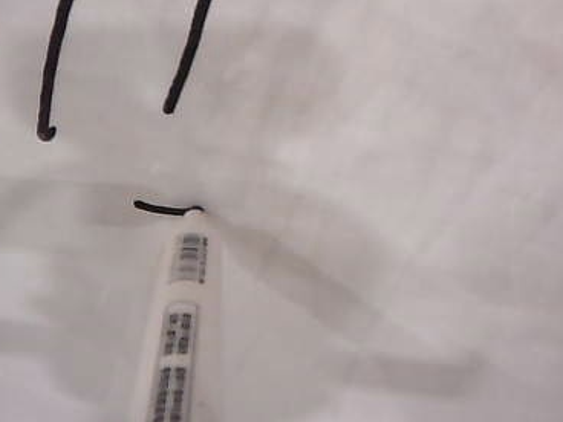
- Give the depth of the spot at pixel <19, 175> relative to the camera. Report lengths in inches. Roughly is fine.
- 8 inches.
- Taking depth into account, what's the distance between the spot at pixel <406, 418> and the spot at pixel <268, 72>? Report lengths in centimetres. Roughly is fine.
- 14 centimetres.
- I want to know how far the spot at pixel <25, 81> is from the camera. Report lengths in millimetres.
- 175 millimetres.
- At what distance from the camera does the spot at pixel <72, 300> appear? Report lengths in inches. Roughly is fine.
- 9 inches.
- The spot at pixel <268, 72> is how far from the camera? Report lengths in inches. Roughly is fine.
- 7 inches.
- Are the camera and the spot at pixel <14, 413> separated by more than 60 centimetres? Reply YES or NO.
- NO.
